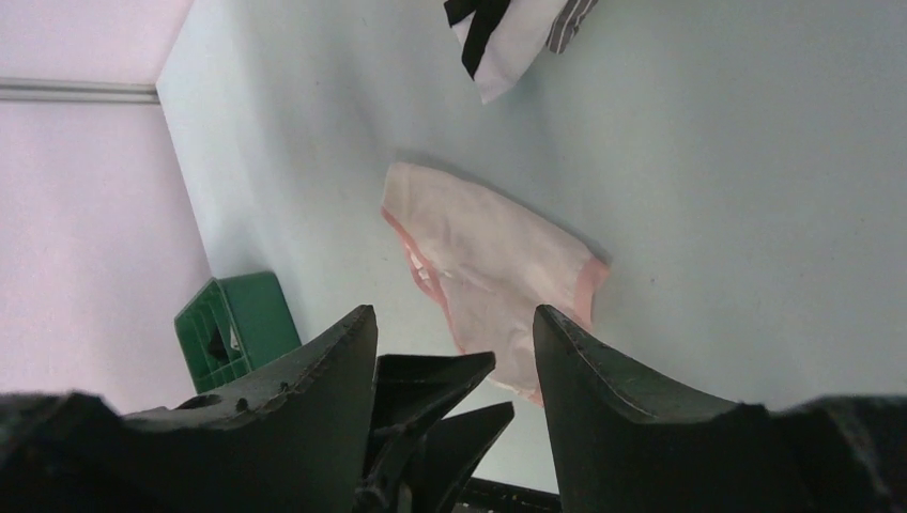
Query: How far across, left or right, is the cloth located at [565, 27] from the jaws in metres?
Result: 0.069 m right
Query: Tell me the gap between the fingertips and the pale pink garment located at [498, 264]. (Unit: metres)
Result: roughly 0.242 m
Query: The cloth located at [565, 27] — how far ahead of the fingertips along the approach axis in metres?
Result: roughly 0.216 m
